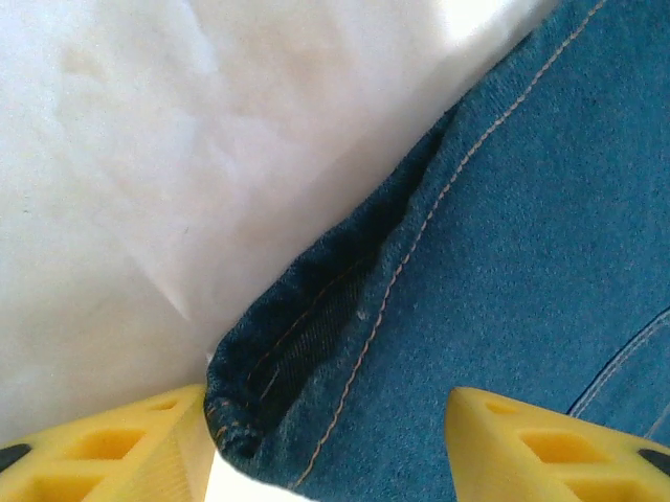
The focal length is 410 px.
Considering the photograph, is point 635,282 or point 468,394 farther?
point 635,282

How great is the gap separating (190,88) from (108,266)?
37mm

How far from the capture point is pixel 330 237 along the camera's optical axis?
0.101m

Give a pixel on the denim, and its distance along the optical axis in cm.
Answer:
(503, 263), 13.7 cm

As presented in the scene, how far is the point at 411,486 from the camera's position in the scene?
15.0cm

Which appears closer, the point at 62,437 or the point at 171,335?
the point at 62,437

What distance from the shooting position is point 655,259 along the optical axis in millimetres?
195

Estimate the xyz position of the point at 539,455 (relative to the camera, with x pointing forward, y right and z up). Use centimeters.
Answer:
(7.3, 3.8, -3.6)

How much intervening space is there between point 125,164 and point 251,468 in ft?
0.207

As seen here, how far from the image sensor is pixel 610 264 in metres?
0.175

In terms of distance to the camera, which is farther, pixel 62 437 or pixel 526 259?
pixel 526 259

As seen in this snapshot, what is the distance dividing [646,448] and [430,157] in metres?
0.075

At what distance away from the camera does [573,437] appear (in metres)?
0.069

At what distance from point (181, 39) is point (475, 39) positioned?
76 millimetres

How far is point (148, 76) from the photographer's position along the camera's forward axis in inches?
2.82

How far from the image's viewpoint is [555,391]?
0.187 m

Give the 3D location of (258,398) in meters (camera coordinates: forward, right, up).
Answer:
(0.096, -0.016, -0.034)

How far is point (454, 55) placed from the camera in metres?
0.105
